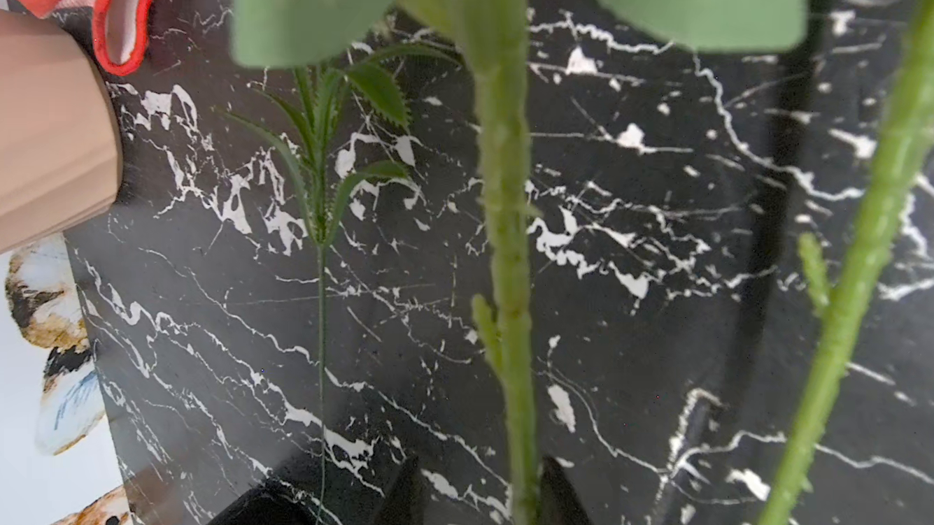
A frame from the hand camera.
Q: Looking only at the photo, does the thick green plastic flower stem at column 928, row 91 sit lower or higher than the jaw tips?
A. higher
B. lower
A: A
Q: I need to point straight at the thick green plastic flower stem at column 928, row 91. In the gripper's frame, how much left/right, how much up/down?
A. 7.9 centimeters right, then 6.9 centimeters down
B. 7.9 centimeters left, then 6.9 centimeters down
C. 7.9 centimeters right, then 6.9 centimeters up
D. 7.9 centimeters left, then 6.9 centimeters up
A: C
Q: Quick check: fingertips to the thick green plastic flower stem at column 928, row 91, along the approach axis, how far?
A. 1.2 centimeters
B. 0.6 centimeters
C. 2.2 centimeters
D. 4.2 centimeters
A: C
